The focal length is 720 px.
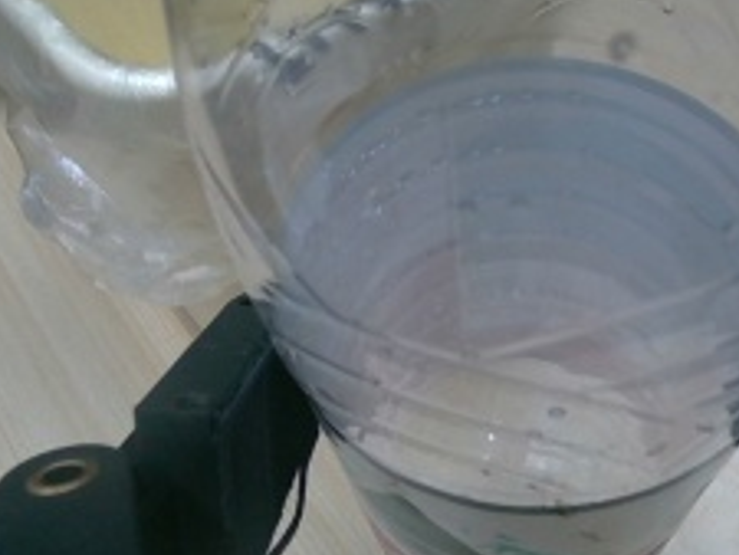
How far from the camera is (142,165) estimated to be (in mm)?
172

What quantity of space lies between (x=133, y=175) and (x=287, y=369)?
10.6 centimetres

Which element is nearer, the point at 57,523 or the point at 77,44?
the point at 57,523

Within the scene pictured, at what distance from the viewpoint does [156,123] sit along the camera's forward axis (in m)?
0.160

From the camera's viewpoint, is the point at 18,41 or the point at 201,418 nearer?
the point at 201,418

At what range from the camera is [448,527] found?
0.078 meters

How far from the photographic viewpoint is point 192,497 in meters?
0.072

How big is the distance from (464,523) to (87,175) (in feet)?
0.475

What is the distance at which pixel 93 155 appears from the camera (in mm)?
173

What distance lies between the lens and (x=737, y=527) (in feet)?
0.755

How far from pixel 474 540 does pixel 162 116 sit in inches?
4.62

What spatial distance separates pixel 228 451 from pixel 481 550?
0.099ft

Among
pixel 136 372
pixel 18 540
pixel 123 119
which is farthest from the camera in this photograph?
pixel 136 372

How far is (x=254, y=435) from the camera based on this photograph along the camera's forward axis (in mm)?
79

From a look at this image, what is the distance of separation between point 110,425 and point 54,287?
7.2 cm

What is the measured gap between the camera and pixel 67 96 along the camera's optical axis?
16.4cm

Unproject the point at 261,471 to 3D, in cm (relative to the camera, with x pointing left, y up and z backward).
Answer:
(1.2, -2.2, -8.1)

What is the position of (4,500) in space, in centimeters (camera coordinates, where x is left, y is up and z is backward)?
(3.1, -1.9, -6.5)

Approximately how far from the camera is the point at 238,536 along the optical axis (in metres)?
0.075

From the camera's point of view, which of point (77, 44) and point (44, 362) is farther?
point (44, 362)

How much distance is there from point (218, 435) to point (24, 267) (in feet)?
0.918

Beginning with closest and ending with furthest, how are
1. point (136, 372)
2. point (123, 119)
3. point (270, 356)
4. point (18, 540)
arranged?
point (18, 540)
point (270, 356)
point (123, 119)
point (136, 372)

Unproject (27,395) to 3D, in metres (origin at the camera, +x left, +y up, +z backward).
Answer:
(0.125, -0.044, -0.282)
